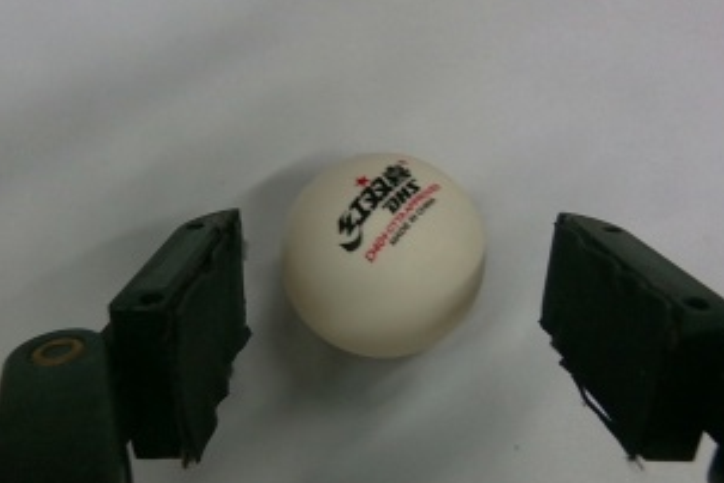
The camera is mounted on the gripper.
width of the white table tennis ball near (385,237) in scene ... 35 millimeters
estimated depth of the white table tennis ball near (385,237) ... 84 millimeters
